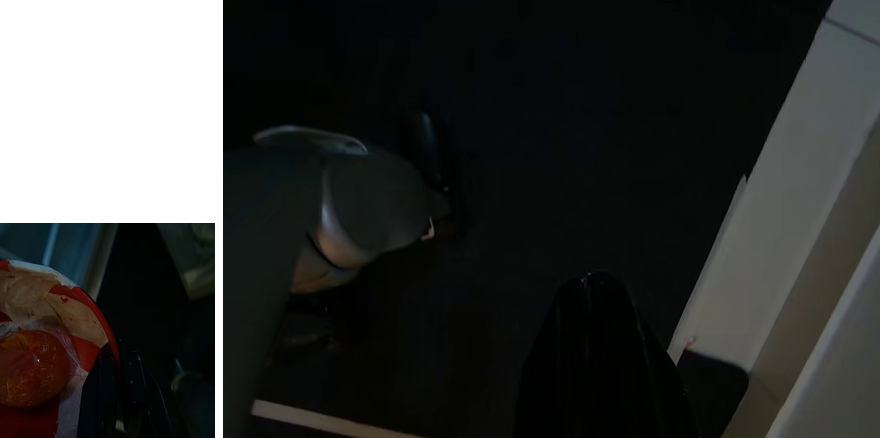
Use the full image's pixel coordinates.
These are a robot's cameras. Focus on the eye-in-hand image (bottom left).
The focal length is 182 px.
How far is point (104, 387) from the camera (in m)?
0.071
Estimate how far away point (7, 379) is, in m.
0.118
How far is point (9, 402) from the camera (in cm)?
12.2
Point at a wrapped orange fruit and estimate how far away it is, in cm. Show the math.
Position in the image: (25, 366)
Edges: (19, 331), (34, 405)
Apparent size = √((34 - 19)² + (405 - 331)²) = 76 px
True size ≈ 5.4 cm
Distance = focal length · true size / apparent size = 182 · 5.4 / 76 = 12.9 cm
